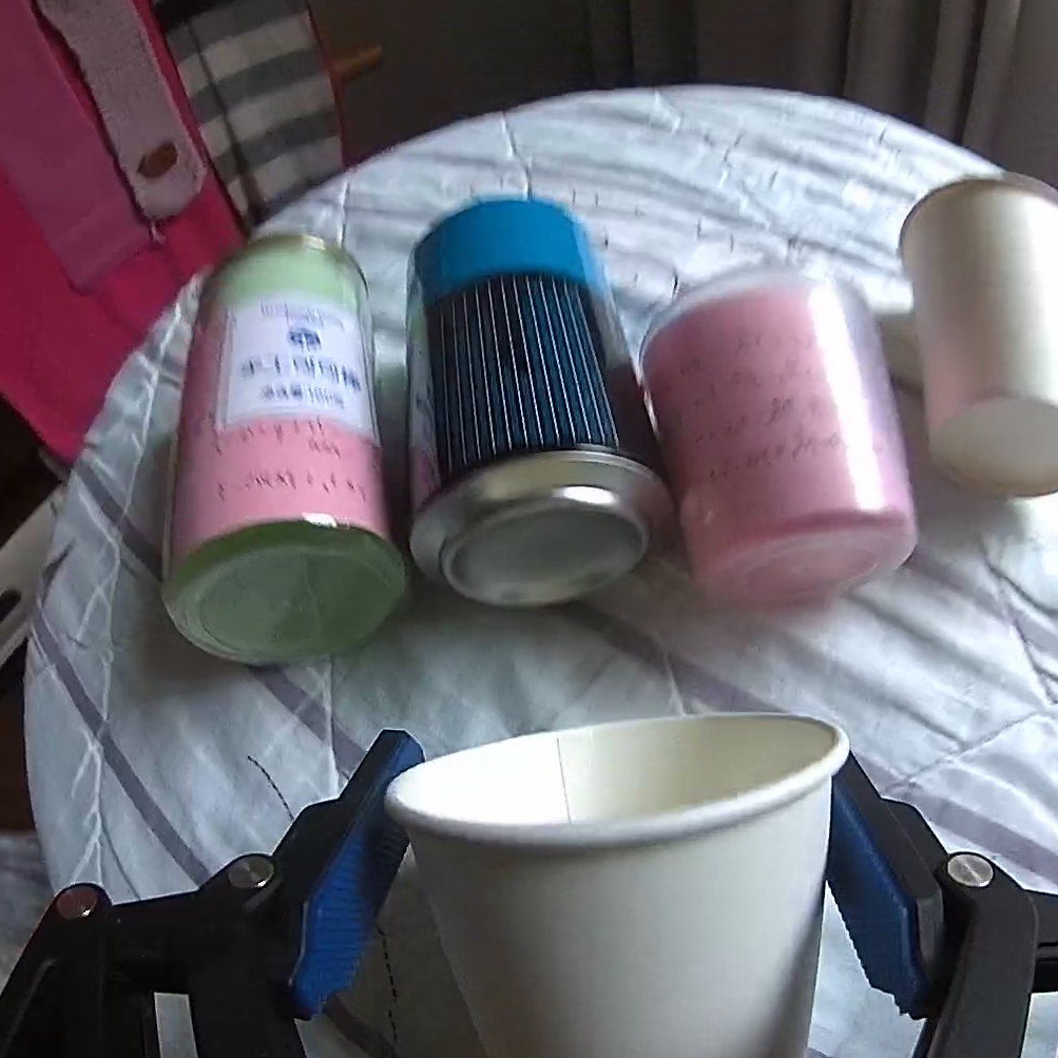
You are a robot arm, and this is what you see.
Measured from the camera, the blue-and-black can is 0.14m away.
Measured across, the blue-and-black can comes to 0.06m.
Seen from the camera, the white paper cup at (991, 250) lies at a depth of 0.15m.
